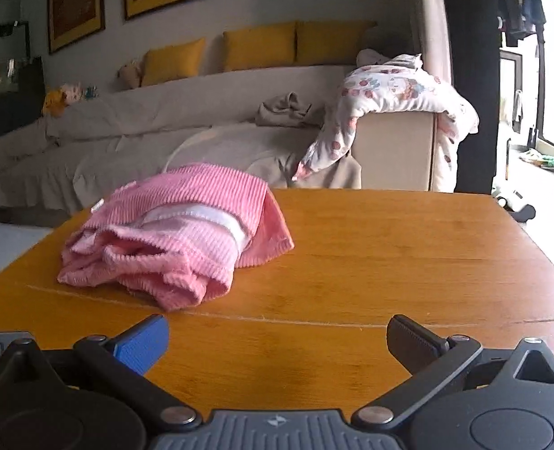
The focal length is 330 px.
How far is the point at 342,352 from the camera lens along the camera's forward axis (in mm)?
190

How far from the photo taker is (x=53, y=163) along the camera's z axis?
139.2cm

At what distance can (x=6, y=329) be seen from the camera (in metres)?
0.208

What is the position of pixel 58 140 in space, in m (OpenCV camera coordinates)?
(-1.550, -0.619, 1.972)

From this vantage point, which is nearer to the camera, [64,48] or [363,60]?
[363,60]

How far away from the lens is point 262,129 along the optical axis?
1.272 meters

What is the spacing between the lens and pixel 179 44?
5.720 feet

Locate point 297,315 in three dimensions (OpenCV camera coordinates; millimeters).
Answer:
(14, 62, 225)

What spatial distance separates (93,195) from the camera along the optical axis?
123.1 centimetres

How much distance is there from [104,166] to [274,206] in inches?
46.46

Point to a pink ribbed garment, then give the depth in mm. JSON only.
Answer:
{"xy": [179, 230], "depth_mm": 239}

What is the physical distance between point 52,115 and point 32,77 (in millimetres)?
600

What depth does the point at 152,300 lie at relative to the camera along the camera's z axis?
24.8cm

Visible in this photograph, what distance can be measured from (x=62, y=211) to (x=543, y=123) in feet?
14.314

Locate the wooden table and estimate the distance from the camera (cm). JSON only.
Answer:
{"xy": [386, 257], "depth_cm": 28.5}

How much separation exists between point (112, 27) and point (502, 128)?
243.7 centimetres

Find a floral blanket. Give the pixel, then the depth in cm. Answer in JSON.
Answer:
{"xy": [399, 95], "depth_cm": 76.6}

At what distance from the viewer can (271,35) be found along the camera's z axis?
153.7cm

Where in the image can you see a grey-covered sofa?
(183, 131)

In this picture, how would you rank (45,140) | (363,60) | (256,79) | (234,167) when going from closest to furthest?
(234,167)
(363,60)
(256,79)
(45,140)
